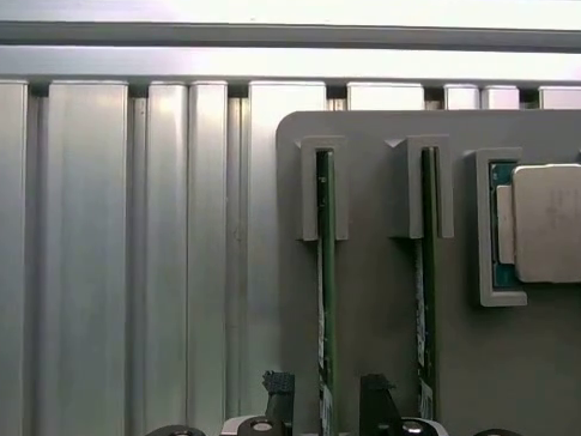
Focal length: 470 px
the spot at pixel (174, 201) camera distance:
191 millimetres
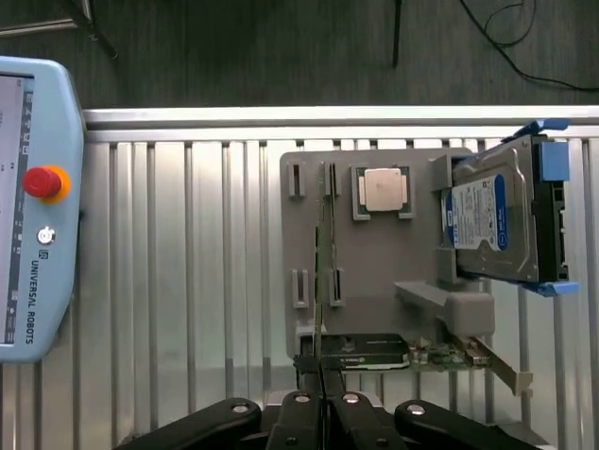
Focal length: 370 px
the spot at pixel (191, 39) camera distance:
1245 millimetres
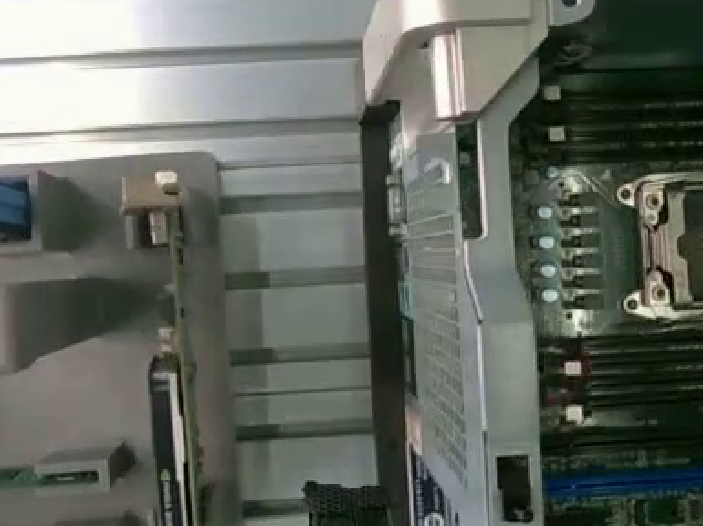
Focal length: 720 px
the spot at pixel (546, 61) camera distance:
350 millimetres
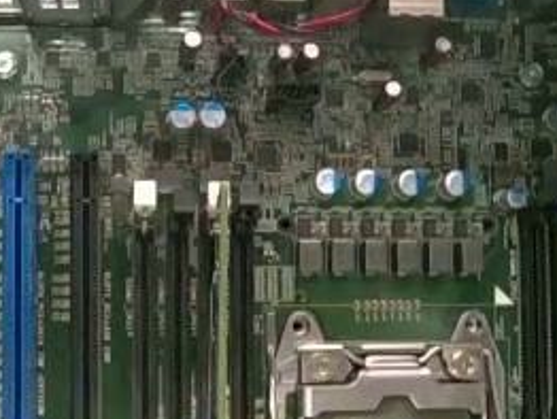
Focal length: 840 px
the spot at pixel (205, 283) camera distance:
261 millimetres
